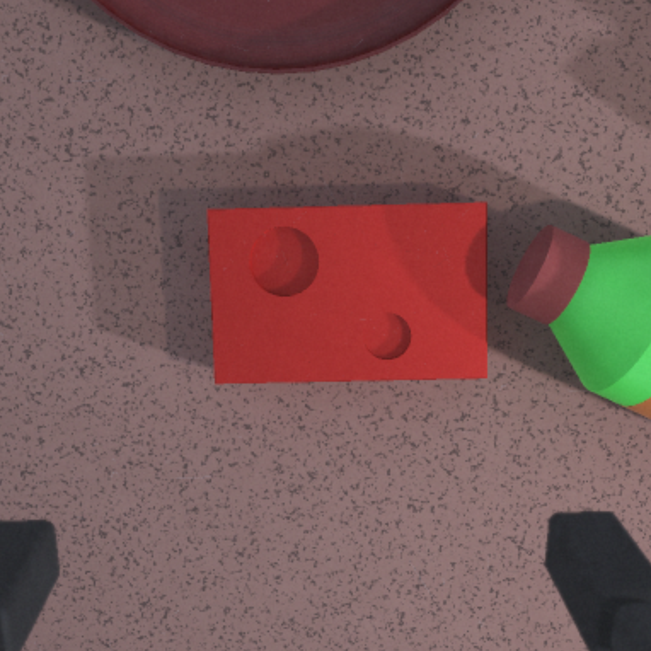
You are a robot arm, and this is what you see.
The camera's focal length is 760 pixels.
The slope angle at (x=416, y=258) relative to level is 0 deg.
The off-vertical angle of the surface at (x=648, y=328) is 56 deg.
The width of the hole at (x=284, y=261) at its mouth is 0.024 meters.
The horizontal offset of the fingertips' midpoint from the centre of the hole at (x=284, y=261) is 0.034 meters.
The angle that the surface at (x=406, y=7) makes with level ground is 24 deg.
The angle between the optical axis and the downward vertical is 8 deg.
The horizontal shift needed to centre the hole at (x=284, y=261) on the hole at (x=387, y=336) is 0.043 meters.
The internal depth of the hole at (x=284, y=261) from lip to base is 0.007 meters.
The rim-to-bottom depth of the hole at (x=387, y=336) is 0.003 meters.
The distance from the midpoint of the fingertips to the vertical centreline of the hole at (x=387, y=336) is 0.020 meters.
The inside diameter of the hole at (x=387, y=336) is 0.016 meters.
